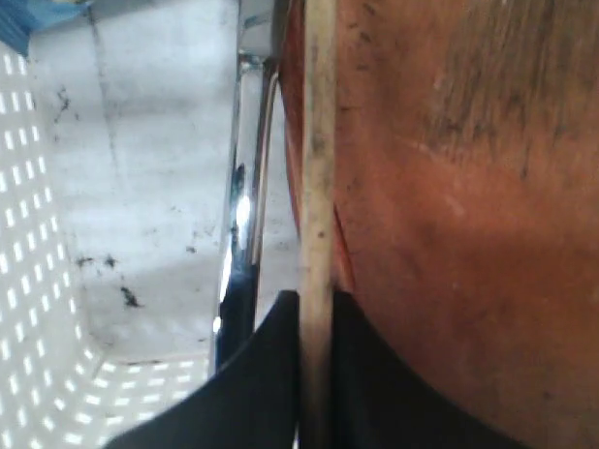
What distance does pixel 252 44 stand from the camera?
153 mm

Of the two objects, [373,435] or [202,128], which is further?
[202,128]

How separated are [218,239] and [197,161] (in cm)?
2.9

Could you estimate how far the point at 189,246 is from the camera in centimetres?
17.2

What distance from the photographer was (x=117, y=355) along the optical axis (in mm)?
180

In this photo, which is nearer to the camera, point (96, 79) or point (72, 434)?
point (96, 79)

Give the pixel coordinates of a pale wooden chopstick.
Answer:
(317, 138)

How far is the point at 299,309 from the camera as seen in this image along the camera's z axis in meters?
0.104

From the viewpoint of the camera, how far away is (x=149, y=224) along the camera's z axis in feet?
0.552

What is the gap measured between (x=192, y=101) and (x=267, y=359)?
103mm

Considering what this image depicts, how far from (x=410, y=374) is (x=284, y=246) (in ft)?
0.329

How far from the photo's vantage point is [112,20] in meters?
0.149

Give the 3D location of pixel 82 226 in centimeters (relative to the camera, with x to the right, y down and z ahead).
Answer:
(-7.4, 0.1, 16.5)

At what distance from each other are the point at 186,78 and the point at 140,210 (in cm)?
4.8

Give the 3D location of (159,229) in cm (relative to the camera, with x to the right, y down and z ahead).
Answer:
(-4.9, 0.2, 16.9)

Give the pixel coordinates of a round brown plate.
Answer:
(457,187)

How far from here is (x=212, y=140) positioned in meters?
0.163

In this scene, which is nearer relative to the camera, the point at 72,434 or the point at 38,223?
the point at 38,223

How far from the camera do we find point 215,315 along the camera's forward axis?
0.180 metres
